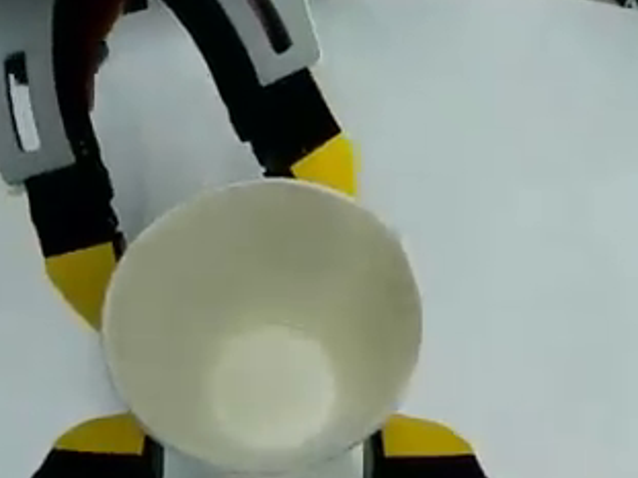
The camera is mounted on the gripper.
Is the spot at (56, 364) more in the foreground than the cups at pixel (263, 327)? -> no
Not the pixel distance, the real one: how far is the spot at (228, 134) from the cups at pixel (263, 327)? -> 20.3 cm
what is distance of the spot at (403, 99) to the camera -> 34.1 cm
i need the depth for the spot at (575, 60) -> 43.1 cm
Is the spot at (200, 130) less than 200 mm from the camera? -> no
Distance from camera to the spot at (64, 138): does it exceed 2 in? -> yes
